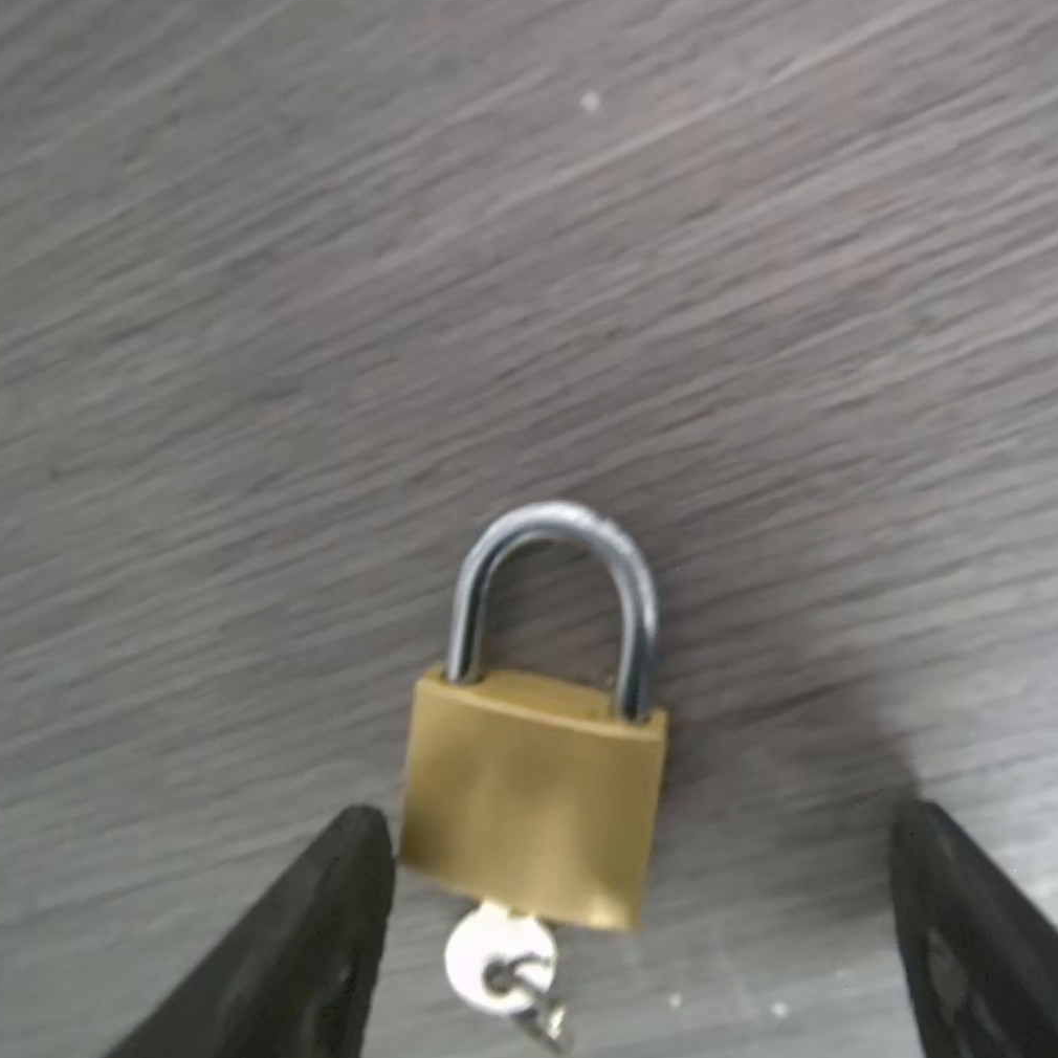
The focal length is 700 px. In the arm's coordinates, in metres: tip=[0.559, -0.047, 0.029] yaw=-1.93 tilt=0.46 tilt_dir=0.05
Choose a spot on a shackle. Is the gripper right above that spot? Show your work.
Shackle: at (555, 520)
Going straight down, the gripper lands at: (628, 856)
Offset right in the image ≈ -0.011 m
Offset up in the image ≈ 0.042 m
Image right, in the arm's axes = (cos(yaw), sin(yaw)) = (cos(-1.93), sin(-1.93)) = (-0.352, -0.936)
Image up, in the arm's axes = (-sin(yaw), cos(yaw)) = (0.936, -0.352)
Move = offset right × image right + offset up × image up = -0.011 × (-0.352, -0.936) + 0.042 × (0.936, -0.352) = (0.043, -0.004) m
Goal = tip + move = (0.559, -0.047) + (0.043, -0.004) = (0.602, -0.051) m
Distance to move = √(0.043² + (-0.004)²) = 0.043 m
Lined up (within 0.02 m)? 0.043 ≥ 0.02, so no
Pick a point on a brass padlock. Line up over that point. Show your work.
Brass padlock: at (534, 759)
Going straight down, the gripper lands at: (628, 856)
Offset right in the image ≈ -0.012 m
Offset up in the image ≈ 0.013 m
Image right, in the arm's axes = (cos(yaw), sin(yaw)) = (cos(-1.93), sin(-1.93)) = (-0.352, -0.936)
Image up, in the arm's axes = (-sin(yaw), cos(yaw)) = (0.936, -0.352)
Move = offset right × image right + offset up × image up = -0.012 × (-0.352, -0.936) + 0.013 × (0.936, -0.352) = (0.016, 0.007) m
Goal = tip + move = (0.559, -0.047) + (0.016, 0.007) = (0.575, -0.040) m
Distance to move = √(0.016² + 0.007²) = 0.017 m
Already lined up (within 0.02 m)? 0.017 < 0.02, so yes
